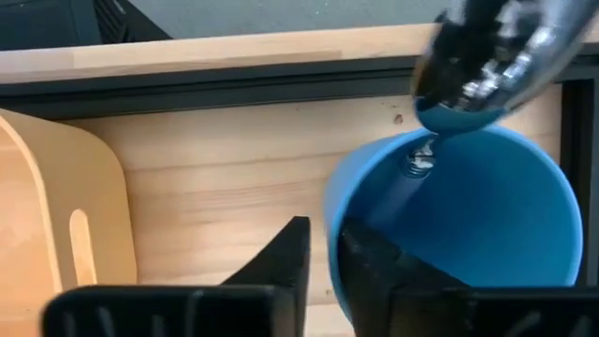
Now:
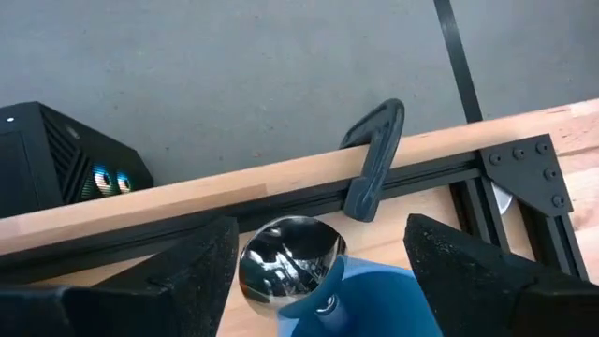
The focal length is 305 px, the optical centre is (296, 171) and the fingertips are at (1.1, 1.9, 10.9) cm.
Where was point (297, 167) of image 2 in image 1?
[379, 36]
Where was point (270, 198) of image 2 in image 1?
[346, 65]
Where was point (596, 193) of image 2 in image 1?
out of view
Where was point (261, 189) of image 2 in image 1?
[335, 55]
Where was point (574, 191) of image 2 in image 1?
out of view
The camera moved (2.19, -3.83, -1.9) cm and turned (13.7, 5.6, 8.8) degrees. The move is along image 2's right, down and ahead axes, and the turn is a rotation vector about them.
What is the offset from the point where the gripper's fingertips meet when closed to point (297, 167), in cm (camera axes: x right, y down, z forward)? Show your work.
Match in image 1: (379, 36)
Lens distortion: small
With the camera's turn undone = (379, 36) rotated by (-13.7, -5.6, -8.8) degrees = (329, 110)
Disparity in y = 110 - 167 = -57 px
Pixels from centre = 110 - 171 = -61 px
Depth = (focal length * move down - pixels from centre * move ahead) / disparity = (305 * (-3.83) - (-61) * (-1.9)) / (-57) = (-1168.15 - 115.9) / (-57) = -1284.05 / (-57) = 22.5 cm
Right of the camera = (x - centre x) * depth / focal length = (297 - 296) * 22.5 / 305 = 0.1 cm
Down from the camera = (y - centre y) * depth / focal length = (167 - 171) * 22.5 / 305 = -0.3 cm
From the fingertips = (right, down, depth) - fingertips = (0.1, -0.3, 22.5) - (1.1, 1.9, 10.9) = (-1.0, -2.2, 11.6) cm
Is that point where the fingertips would close? no
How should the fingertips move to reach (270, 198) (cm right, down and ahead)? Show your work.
Match in image 1: (346, 65)
Lens distortion: small
With the camera's turn undone = (346, 65) rotated by (-13.7, -5.6, -8.8) degrees = (304, 138)
Disparity in y = 138 - 198 = -60 px
Pixels from centre = 138 - 171 = -33 px
Depth = (focal length * move down - pixels from centre * move ahead) / disparity = (305 * (-3.83) - (-33) * (-1.9)) / (-60) = (-1168.15 - 62.7) / (-60) = -1230.85 / (-60) = 20.5 cm
Right of the camera = (x - centre x) * depth / focal length = (270 - 296) * 20.5 / 305 = -1.7 cm
Down from the camera = (y - centre y) * depth / focal length = (198 - 171) * 20.5 / 305 = 1.8 cm
From the fingertips = (right, down, depth) - fingertips = (-1.7, 1.8, 20.5) - (1.1, 1.9, 10.9) = (-2.8, -0.1, 9.6) cm
Is that point where the fingertips would close? no
